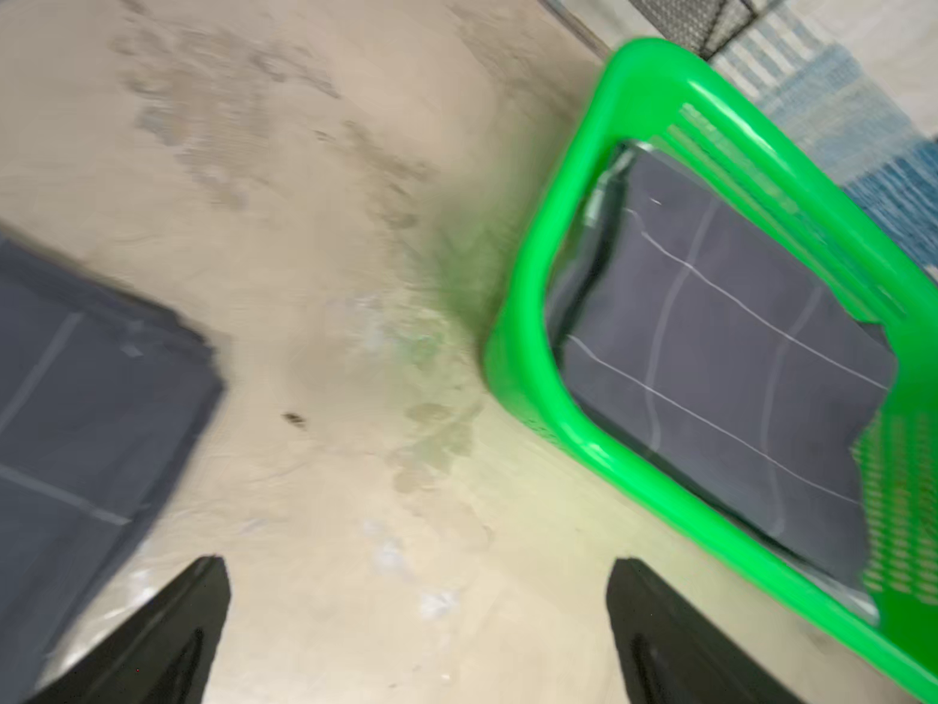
How far apart are the fingertips and the green basket located at (642, 96)?
=> Around 29.2 cm to the green basket located at (642, 96).
